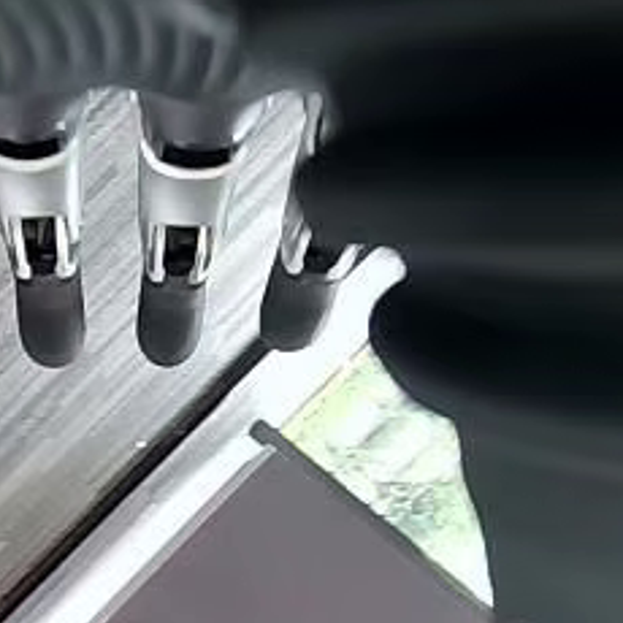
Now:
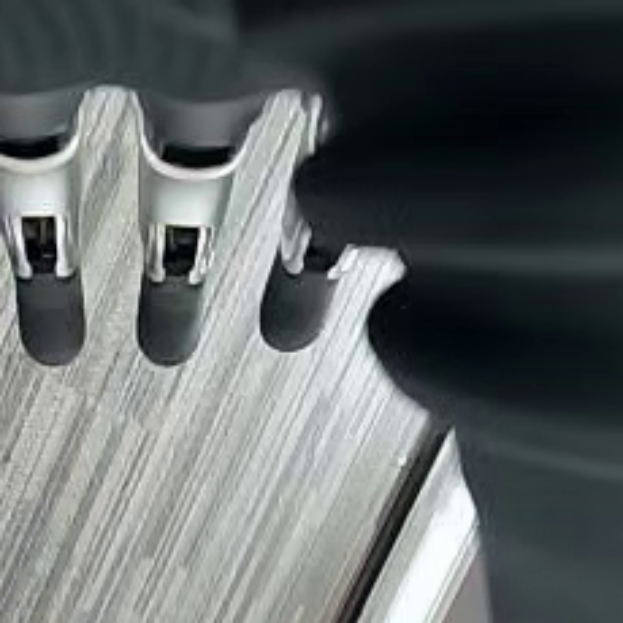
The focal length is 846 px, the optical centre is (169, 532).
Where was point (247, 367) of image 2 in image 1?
hidden
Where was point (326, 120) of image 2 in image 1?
on the gripper
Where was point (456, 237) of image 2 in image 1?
on the gripper
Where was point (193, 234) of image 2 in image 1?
on the gripper
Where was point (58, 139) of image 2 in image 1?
on the gripper
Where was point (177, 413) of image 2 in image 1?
out of view
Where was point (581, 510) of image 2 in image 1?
on the gripper
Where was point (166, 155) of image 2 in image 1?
on the gripper
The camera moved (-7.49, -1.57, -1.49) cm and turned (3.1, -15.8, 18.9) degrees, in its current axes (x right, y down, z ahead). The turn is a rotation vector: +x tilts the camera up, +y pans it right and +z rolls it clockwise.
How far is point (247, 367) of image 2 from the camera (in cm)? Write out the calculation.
Match in image 1: hidden, so can't triangulate
Depth by eye: about 107.2 cm
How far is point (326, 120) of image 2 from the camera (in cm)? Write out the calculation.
Match in image 1: it moves with the camera, so can't triangulate
Depth by eye: about 7.1 cm
